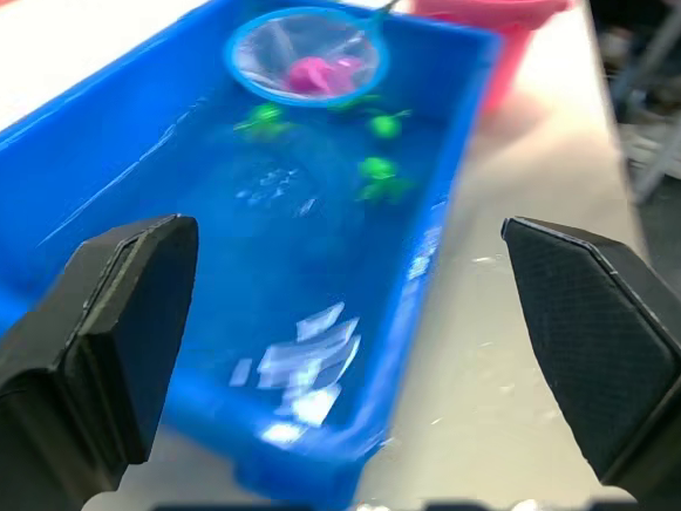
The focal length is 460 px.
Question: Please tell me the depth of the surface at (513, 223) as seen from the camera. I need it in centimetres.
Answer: I'd say 9.7 centimetres.

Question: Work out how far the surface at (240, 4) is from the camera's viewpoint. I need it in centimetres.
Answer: Around 28.4 centimetres.

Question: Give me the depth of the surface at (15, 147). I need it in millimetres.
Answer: Maybe 192 millimetres.

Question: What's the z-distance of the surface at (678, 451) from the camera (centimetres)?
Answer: That's 5.9 centimetres.

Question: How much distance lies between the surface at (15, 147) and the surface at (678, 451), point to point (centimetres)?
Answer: ~23.7 centimetres

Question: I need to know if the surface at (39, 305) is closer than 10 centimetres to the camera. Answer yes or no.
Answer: yes

